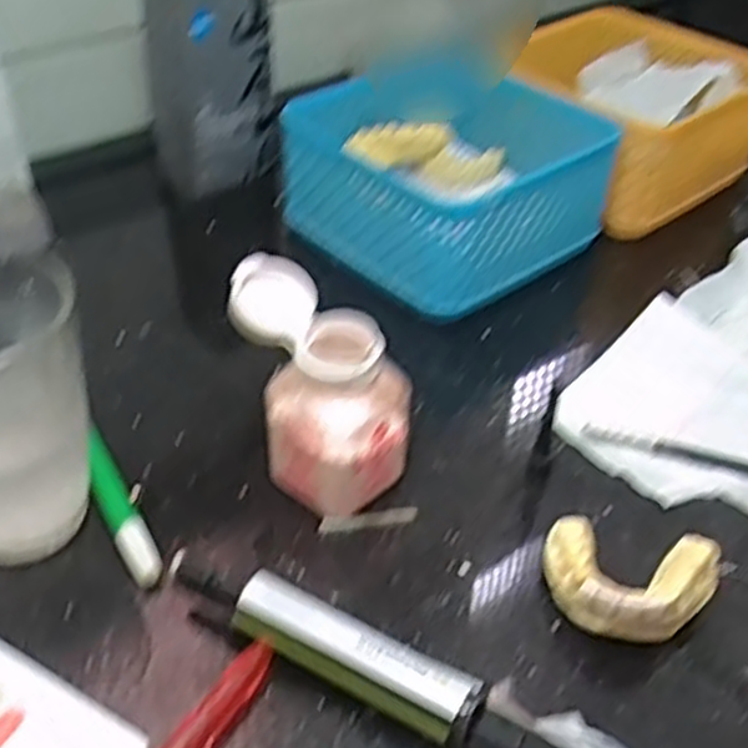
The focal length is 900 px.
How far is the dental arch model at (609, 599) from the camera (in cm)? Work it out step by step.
Endpoints: (542, 561), (717, 589)
Actual span ≈ 6.0 cm
Span in the image = √((717 − 542)² + (589 − 561)²) = 177 px
Depth = focal length × actual span ÷ span in the image = 900 × 6.0 ÷ 177 = 30.5 cm
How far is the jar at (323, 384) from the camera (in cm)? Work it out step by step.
Endpoints: (275, 255), (344, 518)
Actual span ≈ 10.1 cm
Span in the image = √((344 − 275)² + (518 − 255)²) = 272 px
Depth = focal length × actual span ÷ span in the image = 900 × 10.1 ÷ 272 = 33.4 cm
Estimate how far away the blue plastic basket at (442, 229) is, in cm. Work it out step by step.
Endpoints: (282, 188), (608, 188)
Actual span ≈ 17.2 cm
Span in the image = 608 − 282 = 326 px
Depth = focal length × actual span ÷ span in the image = 900 × 17.2 ÷ 326 = 47.5 cm
